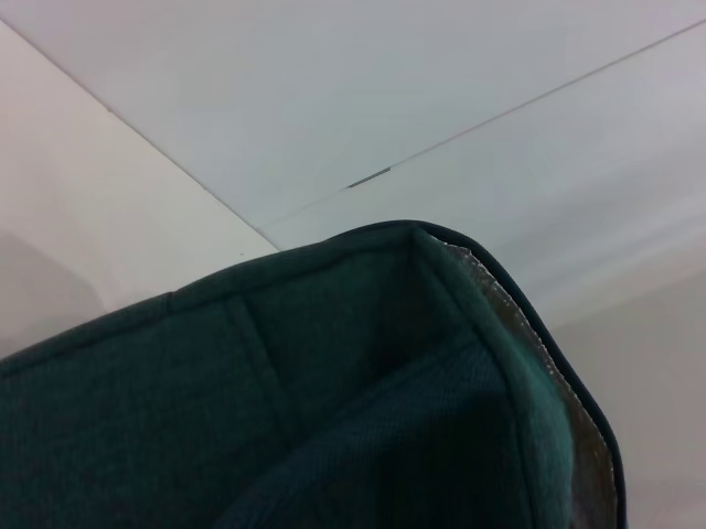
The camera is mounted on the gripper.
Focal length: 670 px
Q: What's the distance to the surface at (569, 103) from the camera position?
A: 60.1 cm.
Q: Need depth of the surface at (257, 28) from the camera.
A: 40.9 cm.
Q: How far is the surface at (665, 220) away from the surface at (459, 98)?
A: 60.9 cm.
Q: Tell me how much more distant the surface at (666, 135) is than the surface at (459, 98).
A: 18.5 cm.
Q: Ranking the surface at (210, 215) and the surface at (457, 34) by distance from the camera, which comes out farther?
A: The surface at (210, 215).
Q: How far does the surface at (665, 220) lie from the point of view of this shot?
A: 100.8 cm.
